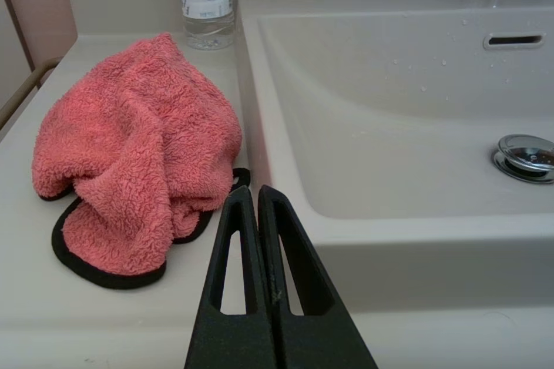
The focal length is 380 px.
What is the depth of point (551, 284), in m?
0.19
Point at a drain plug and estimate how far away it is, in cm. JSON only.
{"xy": [529, 157], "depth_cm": 39.7}
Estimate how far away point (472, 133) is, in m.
0.45
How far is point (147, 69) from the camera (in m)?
0.24
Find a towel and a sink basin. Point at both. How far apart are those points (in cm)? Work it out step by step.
Towel: pixel (138, 144), depth: about 21.2 cm
Sink basin: pixel (386, 98), depth: about 46.4 cm
Offset across the image: about 26.9 cm
Depth offset = 46.4 - 21.2 = 25.2 cm
Distance = sqrt(offset across the image^2 + depth offset^2) = sqrt(26.9^2 + 25.2^2) = 36.9 cm
